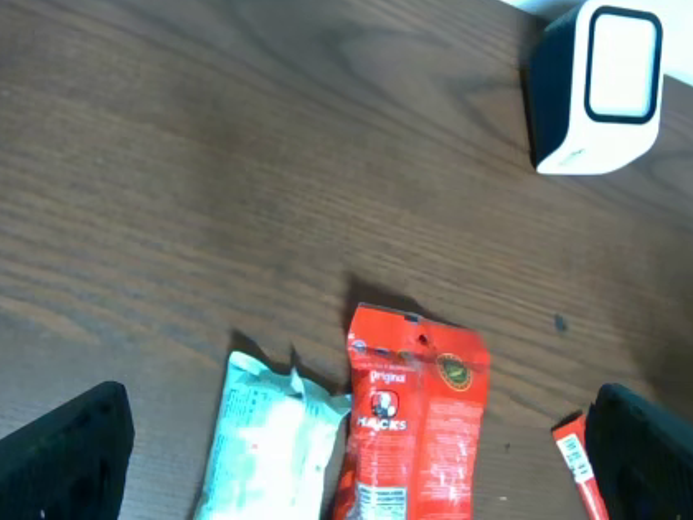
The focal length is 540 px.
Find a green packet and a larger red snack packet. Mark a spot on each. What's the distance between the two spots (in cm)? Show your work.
Green packet: pixel (279, 411), depth: about 31.8 cm
Larger red snack packet: pixel (419, 357), depth: about 35.4 cm
Offset across the image: about 9.1 cm
Depth offset = 35.4 - 31.8 = 3.6 cm
Straight-line distance = sqrt(offset across the image^2 + depth offset^2) = sqrt(9.1^2 + 3.6^2) = 9.8 cm
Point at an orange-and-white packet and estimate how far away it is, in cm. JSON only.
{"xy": [570, 434], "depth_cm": 41.1}
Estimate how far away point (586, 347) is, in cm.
43.6
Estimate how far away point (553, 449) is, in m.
0.408
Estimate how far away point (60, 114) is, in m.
0.339
